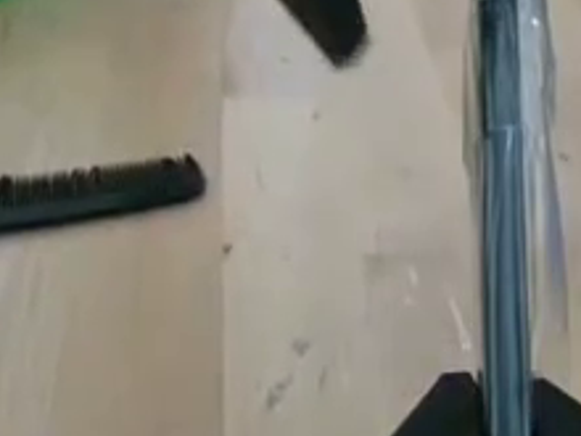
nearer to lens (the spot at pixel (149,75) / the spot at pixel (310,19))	spot at pixel (310,19)
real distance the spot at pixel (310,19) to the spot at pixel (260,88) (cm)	25
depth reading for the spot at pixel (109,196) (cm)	31
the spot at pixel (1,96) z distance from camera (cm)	37
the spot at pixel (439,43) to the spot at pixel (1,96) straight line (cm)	19
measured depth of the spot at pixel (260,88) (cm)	37
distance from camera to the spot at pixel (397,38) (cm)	40
